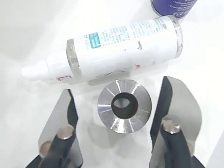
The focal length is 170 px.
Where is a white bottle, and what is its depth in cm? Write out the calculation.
Position in the image: (120, 48)
Edge pixels: (21, 73), (182, 34)
Apparent size = √((182 − 21)² + (73 − 34)²) = 166 px
Real size ≈ 13.7 cm
Depth = focal length × real size / apparent size = 170 × 13.7 / 166 = 14.0 cm
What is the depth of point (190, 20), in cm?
17.8
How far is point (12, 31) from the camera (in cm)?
17.1
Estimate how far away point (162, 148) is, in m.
0.078
